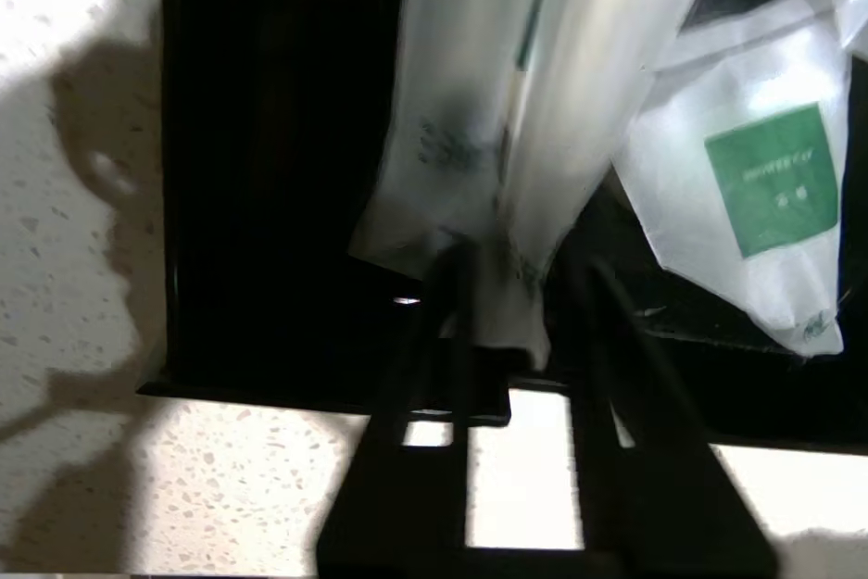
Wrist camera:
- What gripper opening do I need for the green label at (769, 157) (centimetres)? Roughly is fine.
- A gripper closing on the green label at (769, 157) needs an opening of about 3 centimetres.
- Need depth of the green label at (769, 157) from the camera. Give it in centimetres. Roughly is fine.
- The green label at (769, 157) appears at a camera distance of 14 centimetres.
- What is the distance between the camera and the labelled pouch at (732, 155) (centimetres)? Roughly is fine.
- The labelled pouch at (732, 155) appears at a camera distance of 14 centimetres.
